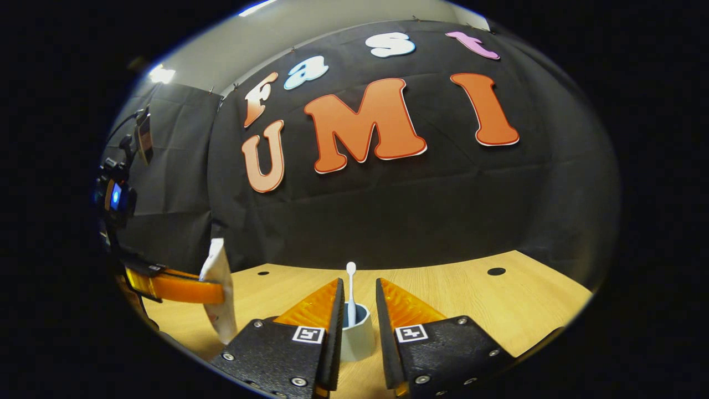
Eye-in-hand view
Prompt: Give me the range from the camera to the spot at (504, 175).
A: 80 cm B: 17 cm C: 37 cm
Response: C

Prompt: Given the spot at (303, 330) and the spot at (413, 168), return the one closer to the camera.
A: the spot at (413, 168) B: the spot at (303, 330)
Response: B

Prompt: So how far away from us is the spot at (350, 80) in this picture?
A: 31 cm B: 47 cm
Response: B

